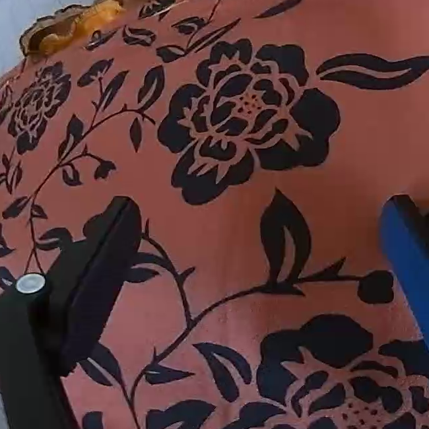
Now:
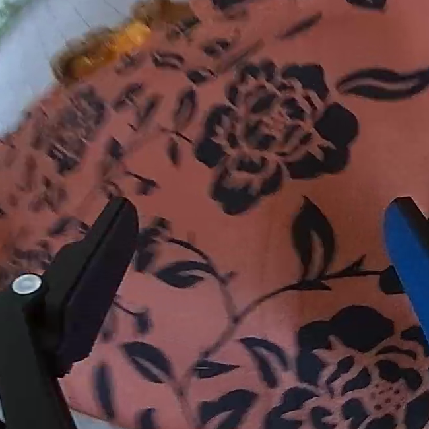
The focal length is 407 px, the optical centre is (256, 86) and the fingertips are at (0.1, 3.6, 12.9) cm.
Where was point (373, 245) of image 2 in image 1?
[356, 246]
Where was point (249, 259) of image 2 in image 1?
[211, 255]
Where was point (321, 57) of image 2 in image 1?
[302, 40]
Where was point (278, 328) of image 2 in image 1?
[240, 334]
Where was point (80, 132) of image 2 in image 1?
[44, 109]
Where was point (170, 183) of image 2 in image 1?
[129, 167]
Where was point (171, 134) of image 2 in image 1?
[135, 114]
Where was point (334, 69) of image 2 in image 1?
[316, 53]
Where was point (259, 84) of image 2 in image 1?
[233, 64]
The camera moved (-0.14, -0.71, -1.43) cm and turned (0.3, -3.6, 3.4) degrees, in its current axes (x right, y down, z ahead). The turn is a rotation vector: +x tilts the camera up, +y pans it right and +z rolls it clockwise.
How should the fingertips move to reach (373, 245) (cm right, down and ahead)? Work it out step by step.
Match in image 1: (356, 246)
Lens distortion: too large to triangulate
Depth ≈ 11.9 cm
Right of the camera ≈ 3.8 cm
Down from the camera ≈ 5.1 cm
From the fingertips = (right, down, depth) - fingertips = (3.8, 5.1, 11.9) - (0.1, 3.6, 12.9) = (3.7, 1.5, -1.0) cm
Would closing now pinch that exact spot? maybe
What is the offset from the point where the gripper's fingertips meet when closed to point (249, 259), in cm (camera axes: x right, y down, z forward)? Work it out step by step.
Match in image 1: (211, 255)
Lens distortion: too large to triangulate
Depth ≈ 13.4 cm
Right of the camera ≈ -0.2 cm
Down from the camera ≈ 6.1 cm
From the fingertips = (right, down, depth) - fingertips = (-0.2, 6.1, 13.4) - (0.1, 3.6, 12.9) = (-0.3, 2.5, 0.5) cm
Would closing now pinch that exact spot? no
